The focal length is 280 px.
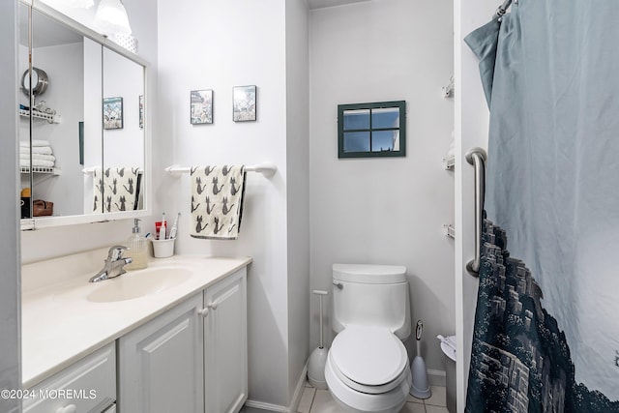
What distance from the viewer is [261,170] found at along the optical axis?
145 centimetres

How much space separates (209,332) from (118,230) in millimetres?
710

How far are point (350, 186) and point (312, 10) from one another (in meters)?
1.24

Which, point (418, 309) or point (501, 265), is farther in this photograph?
point (418, 309)

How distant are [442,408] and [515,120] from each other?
1.63m

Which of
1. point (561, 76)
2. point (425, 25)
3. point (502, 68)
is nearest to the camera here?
point (561, 76)

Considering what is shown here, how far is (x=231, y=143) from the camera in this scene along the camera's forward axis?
1.55 meters

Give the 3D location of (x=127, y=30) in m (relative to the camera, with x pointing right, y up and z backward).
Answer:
(-0.85, 0.82, -1.33)

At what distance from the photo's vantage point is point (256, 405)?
1.54 meters

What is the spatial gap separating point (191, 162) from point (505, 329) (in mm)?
1571

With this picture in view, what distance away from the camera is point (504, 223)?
2.44ft

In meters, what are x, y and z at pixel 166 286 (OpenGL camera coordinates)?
(-0.66, -0.37, -1.31)

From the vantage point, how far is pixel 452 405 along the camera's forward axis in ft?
4.94

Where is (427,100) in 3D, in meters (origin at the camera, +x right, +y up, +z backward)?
(0.75, 0.67, -1.80)

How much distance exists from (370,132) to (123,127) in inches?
55.3

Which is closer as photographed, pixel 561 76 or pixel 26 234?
pixel 561 76

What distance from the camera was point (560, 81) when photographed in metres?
0.56

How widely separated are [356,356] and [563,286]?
988 mm

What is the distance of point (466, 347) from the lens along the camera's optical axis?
0.87 m

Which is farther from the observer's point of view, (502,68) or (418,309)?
(418,309)

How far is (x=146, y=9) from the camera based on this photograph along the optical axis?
1.54 metres

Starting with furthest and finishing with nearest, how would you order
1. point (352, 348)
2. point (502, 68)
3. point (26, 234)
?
point (352, 348), point (26, 234), point (502, 68)

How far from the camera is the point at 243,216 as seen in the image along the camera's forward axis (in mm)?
1549
